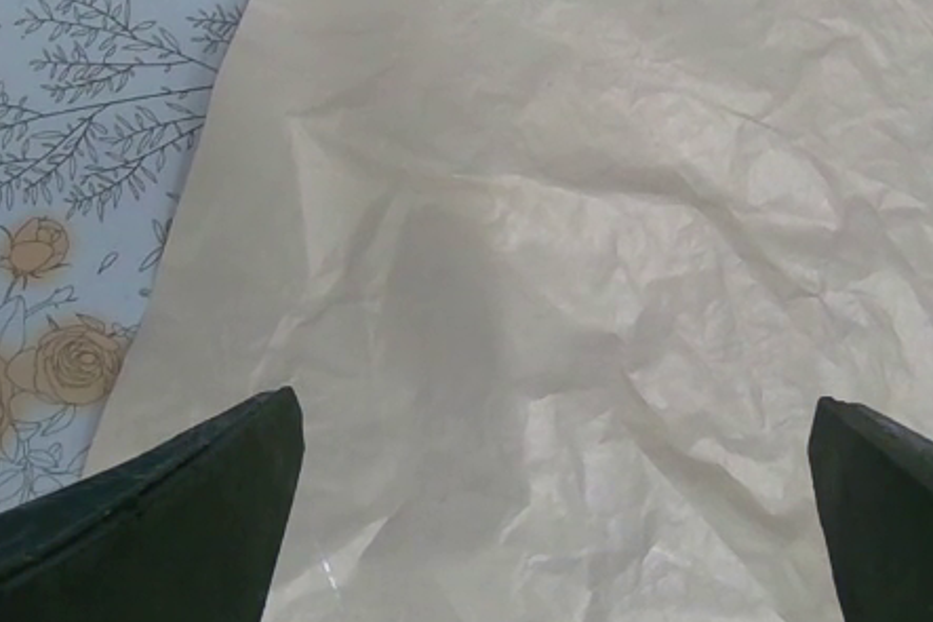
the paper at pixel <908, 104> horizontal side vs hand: right
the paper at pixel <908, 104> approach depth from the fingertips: 195 mm
